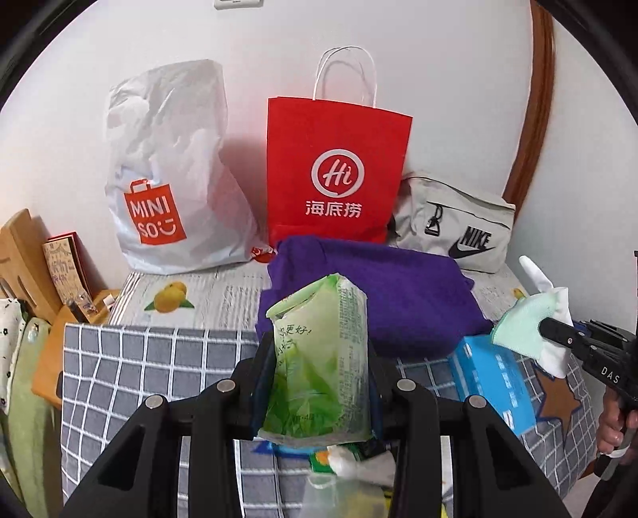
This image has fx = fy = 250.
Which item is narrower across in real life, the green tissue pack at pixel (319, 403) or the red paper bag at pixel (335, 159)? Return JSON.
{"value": "green tissue pack"}
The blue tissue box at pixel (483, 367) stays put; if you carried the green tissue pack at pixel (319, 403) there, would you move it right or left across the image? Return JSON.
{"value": "right"}
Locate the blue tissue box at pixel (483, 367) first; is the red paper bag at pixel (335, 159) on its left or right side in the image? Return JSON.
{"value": "left"}
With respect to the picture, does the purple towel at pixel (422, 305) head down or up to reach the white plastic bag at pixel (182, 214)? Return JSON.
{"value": "up"}
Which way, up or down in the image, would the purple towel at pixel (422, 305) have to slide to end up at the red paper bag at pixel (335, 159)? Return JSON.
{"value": "up"}
